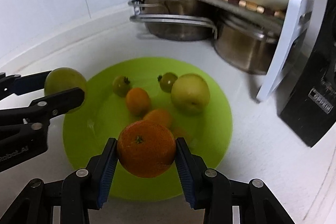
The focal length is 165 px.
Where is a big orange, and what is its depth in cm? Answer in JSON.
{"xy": [146, 150], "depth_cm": 9.5}
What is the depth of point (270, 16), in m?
0.143
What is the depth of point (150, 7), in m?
0.311
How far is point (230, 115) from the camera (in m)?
0.182
